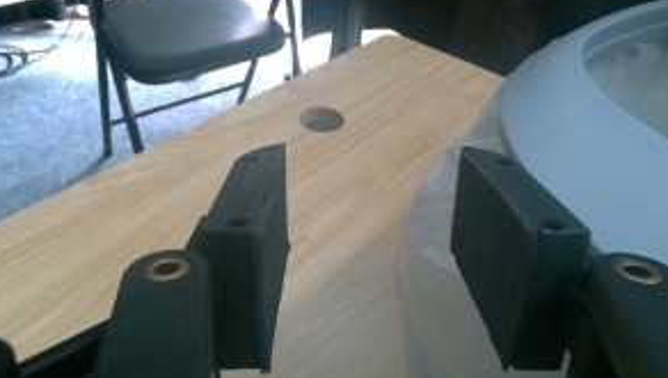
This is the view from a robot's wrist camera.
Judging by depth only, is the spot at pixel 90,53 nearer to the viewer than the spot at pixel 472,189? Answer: No
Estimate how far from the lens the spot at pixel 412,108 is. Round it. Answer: 58 centimetres from the camera.
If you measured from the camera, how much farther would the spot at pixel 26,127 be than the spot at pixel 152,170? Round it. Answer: Depth difference is 100 centimetres.
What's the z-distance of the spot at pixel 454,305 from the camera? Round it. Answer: 13 centimetres or so.
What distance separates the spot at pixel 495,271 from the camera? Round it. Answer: That's 9 centimetres.
